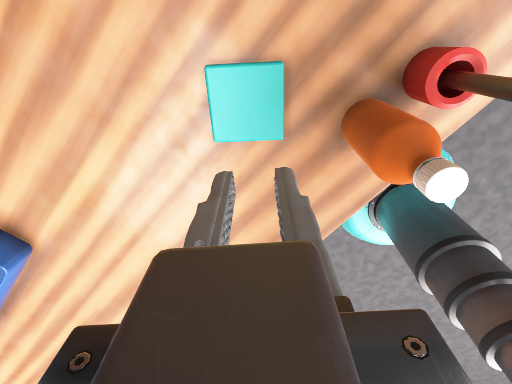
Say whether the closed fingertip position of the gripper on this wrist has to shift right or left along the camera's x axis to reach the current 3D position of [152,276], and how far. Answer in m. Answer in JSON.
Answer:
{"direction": "left", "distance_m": 0.016}

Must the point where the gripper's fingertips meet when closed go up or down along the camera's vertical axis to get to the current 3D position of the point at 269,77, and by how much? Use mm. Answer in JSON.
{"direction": "up", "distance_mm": 122}

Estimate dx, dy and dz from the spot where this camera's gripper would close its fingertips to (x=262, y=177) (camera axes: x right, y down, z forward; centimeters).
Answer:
(1.0, -1.3, 20.4)

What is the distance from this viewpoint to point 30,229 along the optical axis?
0.42 m

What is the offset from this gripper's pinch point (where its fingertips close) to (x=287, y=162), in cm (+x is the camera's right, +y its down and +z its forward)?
(4.3, -3.3, 19.3)

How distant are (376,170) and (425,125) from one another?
5.1 cm

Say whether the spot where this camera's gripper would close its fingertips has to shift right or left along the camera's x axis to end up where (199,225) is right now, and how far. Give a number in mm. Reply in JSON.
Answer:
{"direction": "left", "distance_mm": 23}

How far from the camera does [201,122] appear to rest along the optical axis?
1.109ft

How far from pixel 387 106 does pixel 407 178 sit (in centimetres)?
9.3

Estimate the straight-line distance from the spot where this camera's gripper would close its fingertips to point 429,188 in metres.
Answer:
0.12

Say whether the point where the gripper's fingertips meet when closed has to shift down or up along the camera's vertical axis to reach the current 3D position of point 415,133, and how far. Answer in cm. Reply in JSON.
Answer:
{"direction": "up", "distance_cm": 4.0}

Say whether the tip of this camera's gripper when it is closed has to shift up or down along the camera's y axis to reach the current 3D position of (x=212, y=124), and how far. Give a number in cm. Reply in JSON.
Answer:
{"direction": "up", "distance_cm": 7.6}

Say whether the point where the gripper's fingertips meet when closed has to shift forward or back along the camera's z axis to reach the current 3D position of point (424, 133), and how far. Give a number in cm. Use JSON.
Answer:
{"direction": "forward", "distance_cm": 4.8}

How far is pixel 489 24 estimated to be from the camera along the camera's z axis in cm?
28.2

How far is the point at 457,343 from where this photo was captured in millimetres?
1717

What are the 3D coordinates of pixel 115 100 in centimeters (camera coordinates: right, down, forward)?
(-17.0, -11.1, 32.7)

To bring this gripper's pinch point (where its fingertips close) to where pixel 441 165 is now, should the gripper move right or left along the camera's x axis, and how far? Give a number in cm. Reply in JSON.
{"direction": "right", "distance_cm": 12.7}

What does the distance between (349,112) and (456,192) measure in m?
0.16

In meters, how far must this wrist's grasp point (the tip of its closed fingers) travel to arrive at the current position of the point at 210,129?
0.20

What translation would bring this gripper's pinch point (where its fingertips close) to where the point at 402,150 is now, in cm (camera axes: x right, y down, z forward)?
(11.8, -2.7, 4.7)
